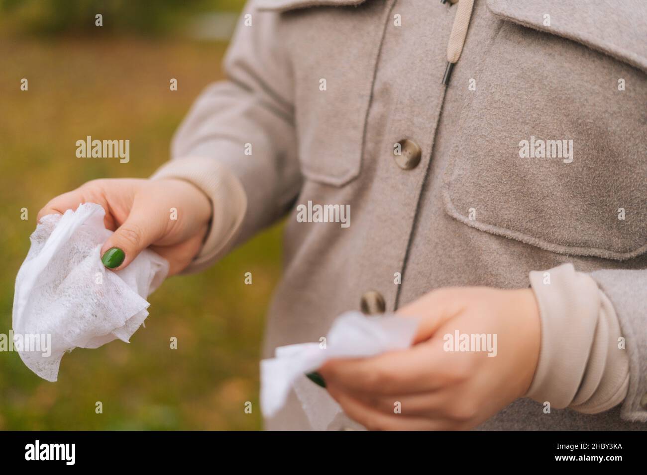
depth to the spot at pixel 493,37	57.1 cm.
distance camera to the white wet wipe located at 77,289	56.1 cm.
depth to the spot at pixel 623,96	54.9 cm.
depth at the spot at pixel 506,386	51.3 cm.
